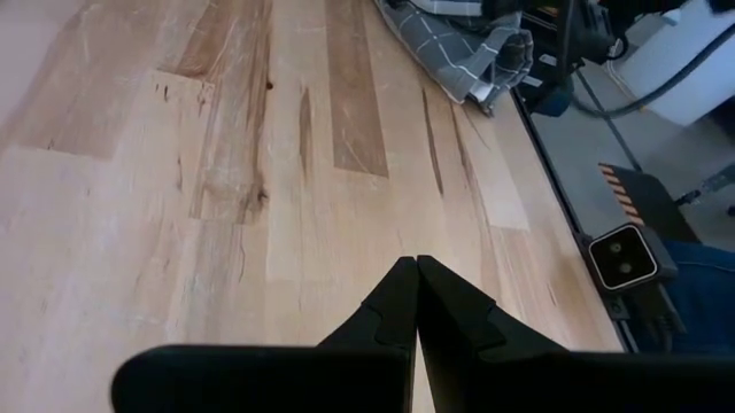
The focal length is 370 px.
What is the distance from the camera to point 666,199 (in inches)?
69.38

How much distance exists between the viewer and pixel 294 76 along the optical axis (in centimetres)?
31.8

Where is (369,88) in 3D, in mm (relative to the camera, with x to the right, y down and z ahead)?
(-1, -113, 347)

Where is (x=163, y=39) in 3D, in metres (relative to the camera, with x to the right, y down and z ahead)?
(-0.161, -0.133, 0.286)

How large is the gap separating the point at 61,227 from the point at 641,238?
0.382 m

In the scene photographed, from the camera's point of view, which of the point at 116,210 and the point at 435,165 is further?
the point at 435,165

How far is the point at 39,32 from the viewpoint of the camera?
244 mm

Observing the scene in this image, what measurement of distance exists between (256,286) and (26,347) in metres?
0.097

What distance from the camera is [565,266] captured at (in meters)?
0.321

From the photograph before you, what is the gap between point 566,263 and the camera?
0.323m

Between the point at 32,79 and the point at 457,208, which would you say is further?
the point at 457,208

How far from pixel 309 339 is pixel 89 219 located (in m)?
0.131

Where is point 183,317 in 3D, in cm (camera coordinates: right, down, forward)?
(-9.3, 5.3, 18.3)

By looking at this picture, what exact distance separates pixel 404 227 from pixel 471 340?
0.213 m

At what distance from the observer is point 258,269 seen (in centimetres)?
21.2

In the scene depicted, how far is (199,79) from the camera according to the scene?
27.6cm

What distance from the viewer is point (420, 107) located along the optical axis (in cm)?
36.3

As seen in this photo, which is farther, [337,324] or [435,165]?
[435,165]

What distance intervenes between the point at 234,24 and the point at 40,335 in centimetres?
28.0

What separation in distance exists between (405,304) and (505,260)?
0.806ft

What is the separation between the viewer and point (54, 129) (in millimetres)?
211
